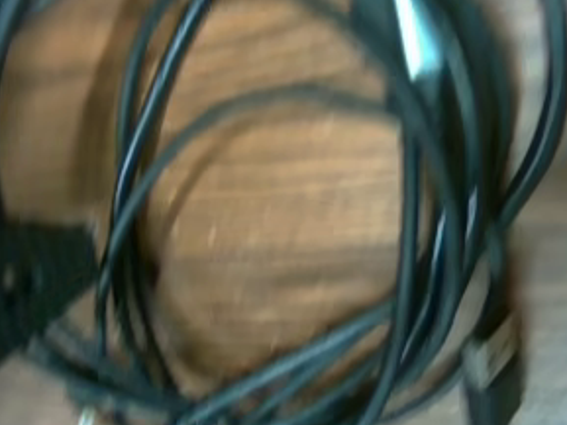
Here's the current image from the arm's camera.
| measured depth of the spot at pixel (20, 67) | 20.5 cm. |
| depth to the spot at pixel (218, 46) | 16.6 cm. |
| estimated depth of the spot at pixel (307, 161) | 16.0 cm. |
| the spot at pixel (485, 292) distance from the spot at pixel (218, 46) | 9.1 cm. |
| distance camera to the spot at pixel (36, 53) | 20.0 cm. |
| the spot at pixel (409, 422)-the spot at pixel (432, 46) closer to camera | The spot at pixel (432, 46). |
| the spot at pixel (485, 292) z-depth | 14.4 cm. |
